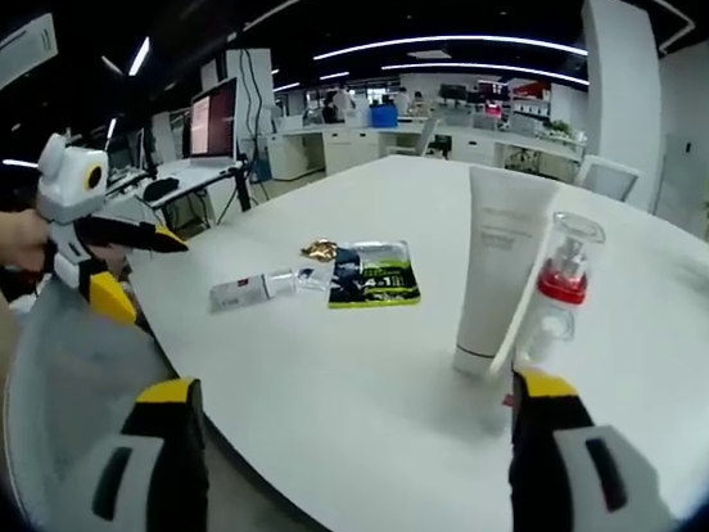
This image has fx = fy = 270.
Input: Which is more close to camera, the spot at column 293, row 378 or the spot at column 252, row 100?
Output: the spot at column 293, row 378
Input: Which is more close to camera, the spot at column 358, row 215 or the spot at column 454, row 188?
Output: the spot at column 358, row 215
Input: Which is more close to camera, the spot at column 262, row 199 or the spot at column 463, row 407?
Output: the spot at column 463, row 407
